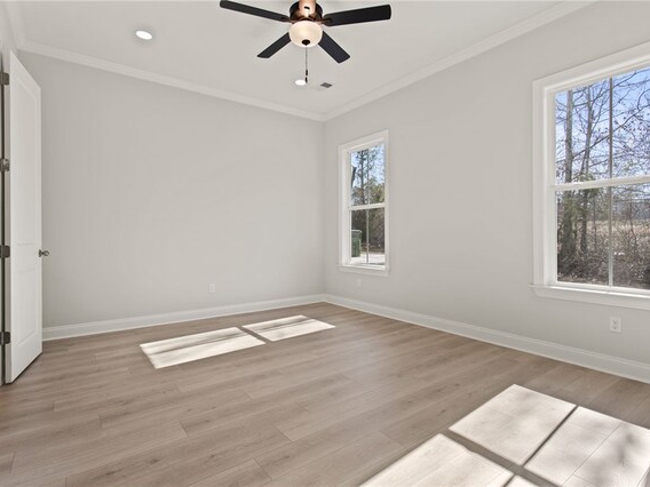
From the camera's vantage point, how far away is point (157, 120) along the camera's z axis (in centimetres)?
446

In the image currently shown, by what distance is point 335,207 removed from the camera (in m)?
5.77

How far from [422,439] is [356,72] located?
12.8 feet

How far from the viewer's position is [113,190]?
4180 millimetres

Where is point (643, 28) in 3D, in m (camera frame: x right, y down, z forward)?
(2.35, -1.59, 2.68)

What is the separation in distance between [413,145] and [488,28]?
1406 millimetres

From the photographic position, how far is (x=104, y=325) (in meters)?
4.11

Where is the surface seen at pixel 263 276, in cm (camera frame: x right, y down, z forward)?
(-89, 48, 532)

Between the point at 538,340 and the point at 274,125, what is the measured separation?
14.2ft

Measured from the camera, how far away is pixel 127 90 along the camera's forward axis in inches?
168

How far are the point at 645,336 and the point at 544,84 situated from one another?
221 centimetres

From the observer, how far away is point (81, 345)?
11.9 ft

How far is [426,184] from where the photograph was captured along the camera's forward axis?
4.33 meters

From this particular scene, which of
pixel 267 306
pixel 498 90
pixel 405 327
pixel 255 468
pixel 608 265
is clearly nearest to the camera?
pixel 255 468

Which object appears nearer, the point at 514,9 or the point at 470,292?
the point at 514,9

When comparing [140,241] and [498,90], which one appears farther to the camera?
[140,241]

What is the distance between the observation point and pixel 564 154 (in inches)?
126

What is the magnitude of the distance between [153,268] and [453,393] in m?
3.62

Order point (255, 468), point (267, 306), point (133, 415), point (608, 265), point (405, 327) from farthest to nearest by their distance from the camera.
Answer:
1. point (267, 306)
2. point (405, 327)
3. point (608, 265)
4. point (133, 415)
5. point (255, 468)

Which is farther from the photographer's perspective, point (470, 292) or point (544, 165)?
point (470, 292)

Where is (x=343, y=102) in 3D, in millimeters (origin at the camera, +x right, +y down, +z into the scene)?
(276, -2062, 5311)

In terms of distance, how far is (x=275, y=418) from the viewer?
2.18 metres

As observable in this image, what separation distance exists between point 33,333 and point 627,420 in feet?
14.7
